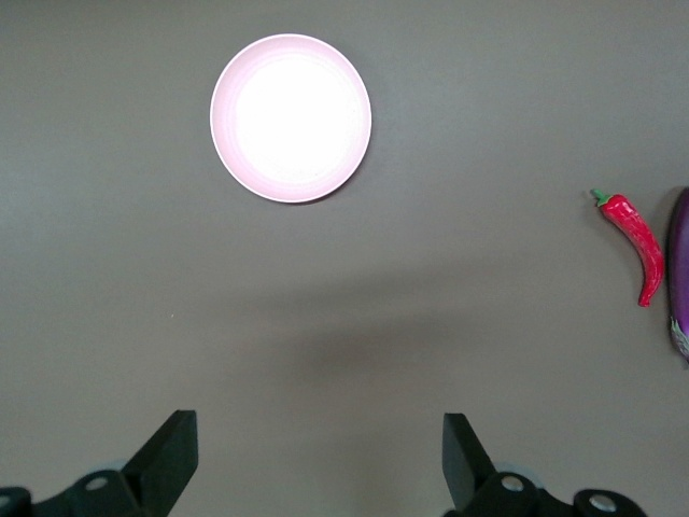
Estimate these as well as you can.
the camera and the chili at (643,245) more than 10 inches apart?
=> Yep.
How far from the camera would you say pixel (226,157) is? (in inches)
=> 20.5 inches.
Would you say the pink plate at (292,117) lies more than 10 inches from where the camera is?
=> Yep.
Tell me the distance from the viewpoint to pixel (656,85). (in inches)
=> 19.9 inches.
